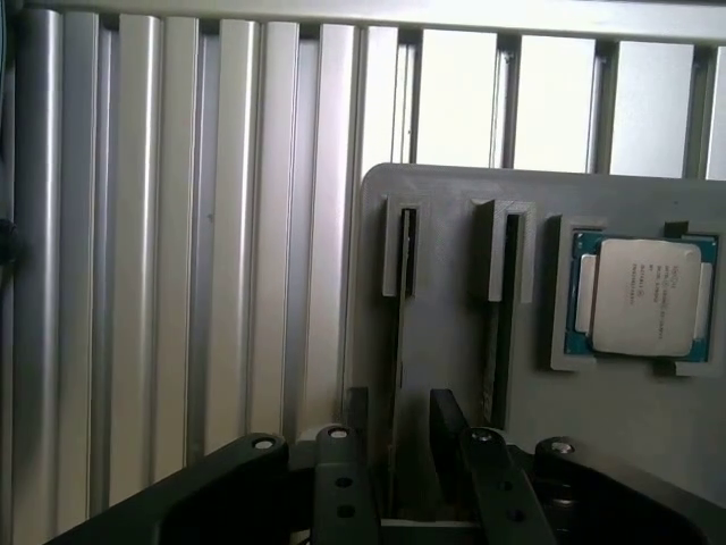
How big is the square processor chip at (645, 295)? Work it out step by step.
Real size ≈ 5.1 cm
Edge pixels: (571, 291), (709, 300)
Size in the image = √((709 - 571)² + (300 - 291)²) = 138 px
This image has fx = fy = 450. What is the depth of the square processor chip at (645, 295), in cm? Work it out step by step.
Depth = focal length × real size / size in the image = 450 × 5.1 / 138 = 16.6 cm
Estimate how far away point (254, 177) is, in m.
0.184
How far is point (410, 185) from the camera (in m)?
0.176
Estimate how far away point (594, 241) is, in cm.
16.4
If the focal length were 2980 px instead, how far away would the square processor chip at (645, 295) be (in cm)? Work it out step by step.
Depth = focal length × real size / size in the image = 2980 × 5.1 / 138 = 110.1 cm
